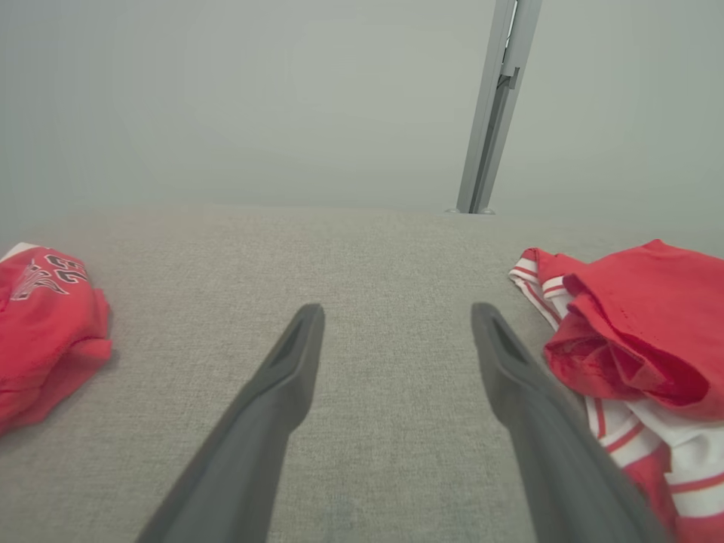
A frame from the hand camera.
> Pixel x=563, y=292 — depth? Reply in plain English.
The image puts pixel x=563, y=292 at a depth of 0.234 m.
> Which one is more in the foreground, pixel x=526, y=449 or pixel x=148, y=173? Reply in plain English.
In the comparison between pixel x=526, y=449 and pixel x=148, y=173, the closer to the camera is pixel x=526, y=449.
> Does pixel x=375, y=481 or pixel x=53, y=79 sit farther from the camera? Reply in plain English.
Of pixel x=375, y=481 and pixel x=53, y=79, the more remote from the camera is pixel x=53, y=79.
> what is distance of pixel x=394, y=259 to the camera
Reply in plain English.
Pixel x=394, y=259 is at a depth of 0.313 m.
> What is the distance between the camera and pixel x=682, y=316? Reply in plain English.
The distance from the camera to pixel x=682, y=316 is 0.179 m.
